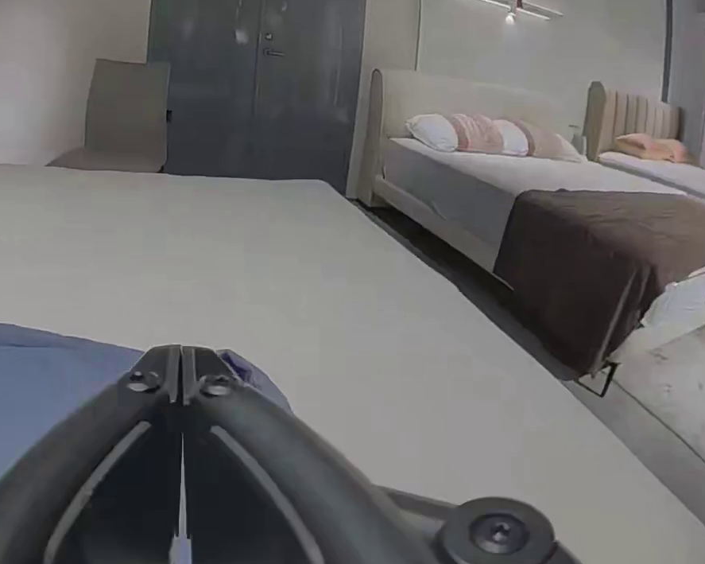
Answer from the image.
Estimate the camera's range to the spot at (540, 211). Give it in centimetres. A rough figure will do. 172 cm
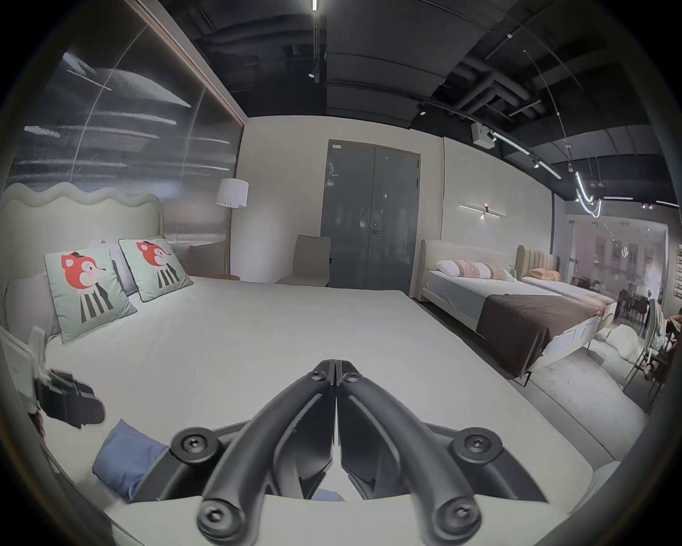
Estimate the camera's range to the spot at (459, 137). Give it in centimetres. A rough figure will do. 268 cm
